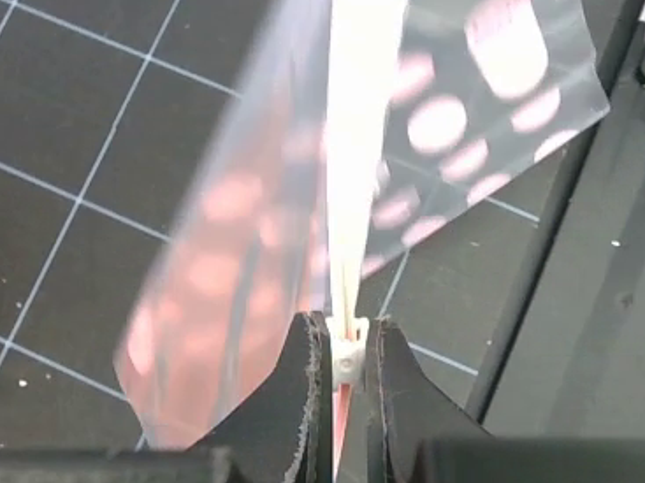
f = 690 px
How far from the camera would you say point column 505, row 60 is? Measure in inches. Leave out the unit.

18.1

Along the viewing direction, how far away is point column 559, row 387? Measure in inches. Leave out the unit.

16.7

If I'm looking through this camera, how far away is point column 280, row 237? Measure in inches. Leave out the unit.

18.1

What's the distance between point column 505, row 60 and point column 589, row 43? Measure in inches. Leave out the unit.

2.4

